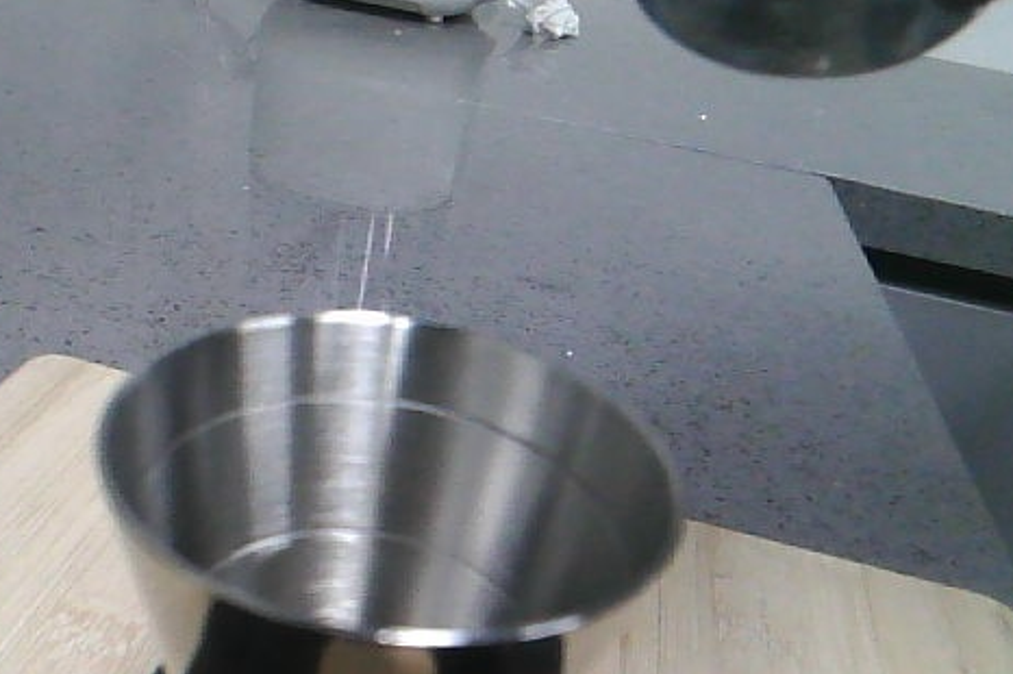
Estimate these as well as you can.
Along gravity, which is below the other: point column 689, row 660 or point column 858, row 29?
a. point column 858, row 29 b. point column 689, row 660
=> b.
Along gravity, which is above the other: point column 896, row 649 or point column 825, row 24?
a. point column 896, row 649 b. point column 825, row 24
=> b.
